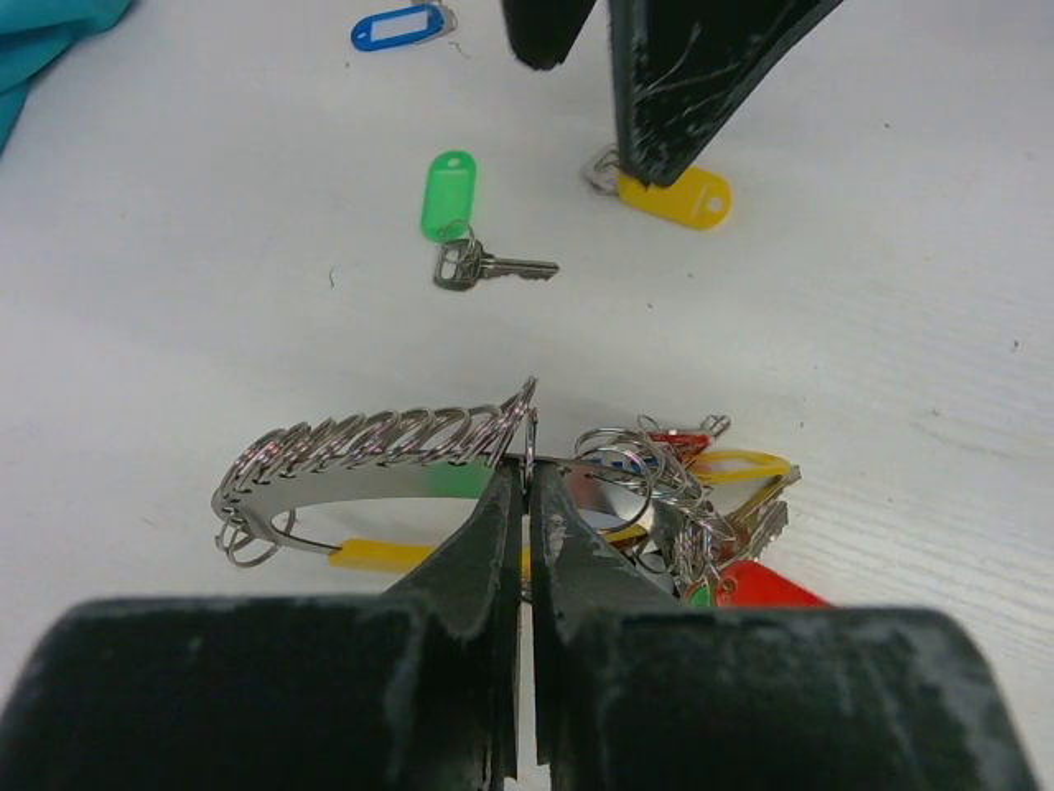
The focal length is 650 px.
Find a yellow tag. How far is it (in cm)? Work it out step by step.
Pixel: (697, 201)
Edges: (621, 198), (732, 198)
Apparent size = 732 - 621 = 111 px
Physical size ≈ 4.4 cm
Distance from the camera = focal length × physical size / apparent size = 650 × 4.4 / 111 = 25.8 cm
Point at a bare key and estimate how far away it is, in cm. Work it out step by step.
Pixel: (463, 264)
Edges: (437, 265), (555, 265)
Apparent size = 555 - 437 = 118 px
Physical size ≈ 5.0 cm
Distance from the camera = focal length × physical size / apparent size = 650 × 5.0 / 118 = 27.5 cm
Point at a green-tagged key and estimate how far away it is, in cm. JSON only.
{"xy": [452, 172], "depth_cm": 28.5}
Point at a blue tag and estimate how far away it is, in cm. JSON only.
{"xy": [407, 25], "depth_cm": 32.3}
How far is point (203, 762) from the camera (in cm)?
2.9
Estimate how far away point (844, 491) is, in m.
0.217
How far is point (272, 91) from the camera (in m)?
0.324
